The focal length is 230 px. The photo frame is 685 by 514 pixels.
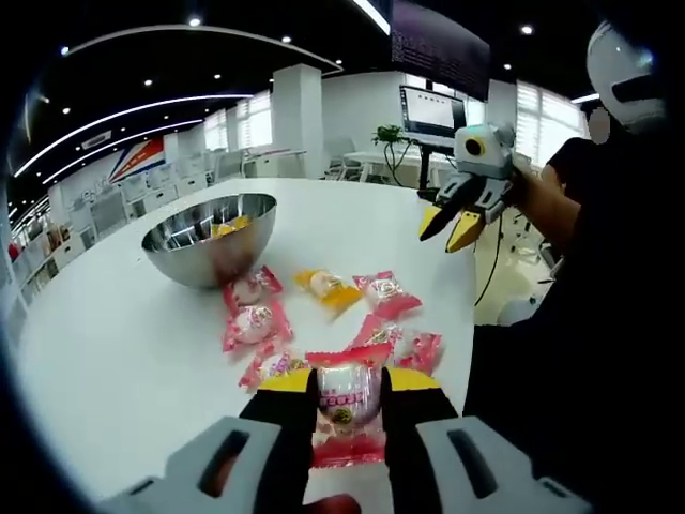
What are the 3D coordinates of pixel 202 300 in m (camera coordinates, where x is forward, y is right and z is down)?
(0.243, -0.189, 0.051)

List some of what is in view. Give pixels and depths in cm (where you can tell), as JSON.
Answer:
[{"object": "steel bowl", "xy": [209, 237]}, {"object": "white table", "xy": [117, 343]}, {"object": "pink-wrapped marshmallow", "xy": [346, 399], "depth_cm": 9.0}]

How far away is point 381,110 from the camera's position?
396.7 cm

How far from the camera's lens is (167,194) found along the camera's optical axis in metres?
1.66

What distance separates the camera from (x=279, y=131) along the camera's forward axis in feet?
12.28

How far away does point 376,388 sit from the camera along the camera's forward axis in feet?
0.32

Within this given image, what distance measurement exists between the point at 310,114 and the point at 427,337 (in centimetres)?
453.1

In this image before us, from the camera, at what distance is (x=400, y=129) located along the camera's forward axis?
2.51 m

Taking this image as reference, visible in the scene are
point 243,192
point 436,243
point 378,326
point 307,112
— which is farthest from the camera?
point 307,112

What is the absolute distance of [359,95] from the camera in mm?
3960

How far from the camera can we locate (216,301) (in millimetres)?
242

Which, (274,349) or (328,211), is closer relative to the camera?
(274,349)

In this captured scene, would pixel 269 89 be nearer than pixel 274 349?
No

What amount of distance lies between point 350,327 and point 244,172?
2940 millimetres

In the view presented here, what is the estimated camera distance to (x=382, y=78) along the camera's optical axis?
11.825 feet

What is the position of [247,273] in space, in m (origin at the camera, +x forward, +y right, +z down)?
(0.257, -0.125, 0.015)

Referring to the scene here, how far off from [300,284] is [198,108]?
6.98 m

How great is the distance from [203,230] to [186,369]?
213 mm
